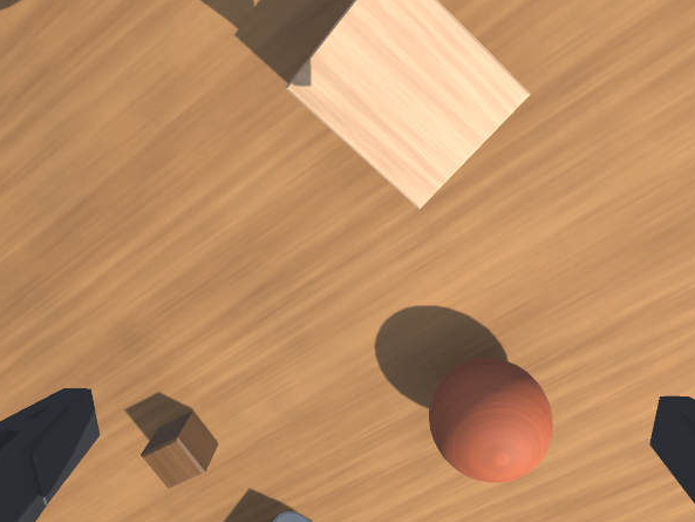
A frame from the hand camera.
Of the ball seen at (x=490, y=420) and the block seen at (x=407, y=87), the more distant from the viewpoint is the ball.
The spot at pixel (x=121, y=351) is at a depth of 11.3 inches.
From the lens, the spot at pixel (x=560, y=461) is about 11.4 inches away.
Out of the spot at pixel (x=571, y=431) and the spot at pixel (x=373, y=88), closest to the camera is the spot at pixel (x=373, y=88).
